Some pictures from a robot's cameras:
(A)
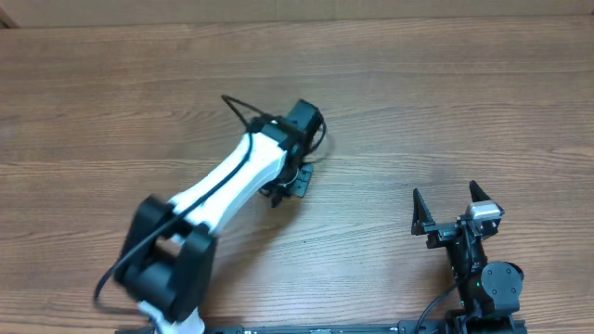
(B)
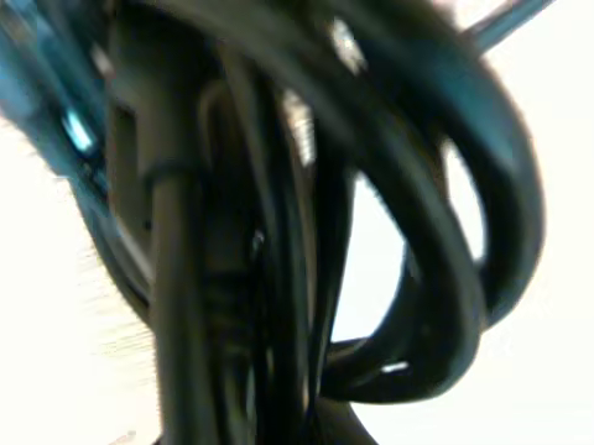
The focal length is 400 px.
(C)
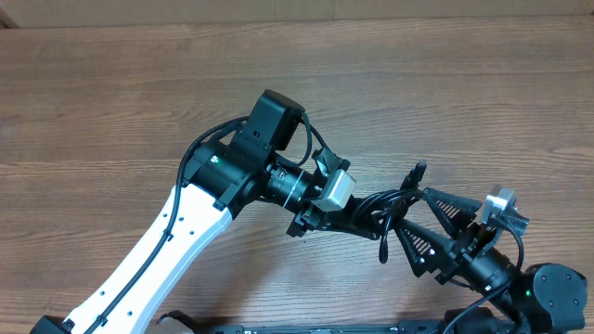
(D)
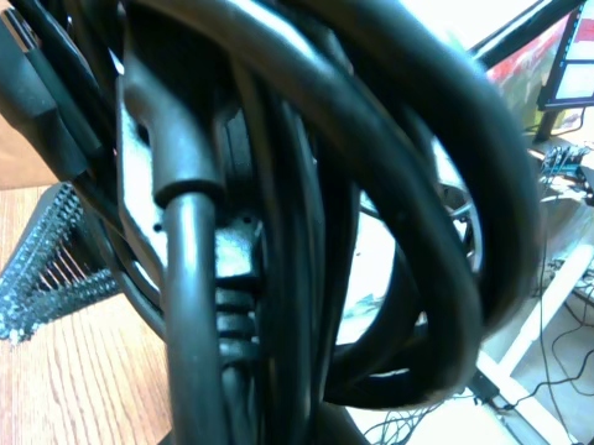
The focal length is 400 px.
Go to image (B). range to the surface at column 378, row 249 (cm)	15.6
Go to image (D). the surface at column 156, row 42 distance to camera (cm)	6.8
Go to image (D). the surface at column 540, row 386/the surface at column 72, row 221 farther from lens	surface at column 540, row 386
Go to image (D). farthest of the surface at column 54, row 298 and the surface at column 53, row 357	surface at column 53, row 357
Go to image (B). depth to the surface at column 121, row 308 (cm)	16.0
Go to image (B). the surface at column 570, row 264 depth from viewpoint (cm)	16.4
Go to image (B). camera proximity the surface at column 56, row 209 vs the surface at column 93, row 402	surface at column 56, row 209
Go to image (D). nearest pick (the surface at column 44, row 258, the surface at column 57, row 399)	surface at column 44, row 258
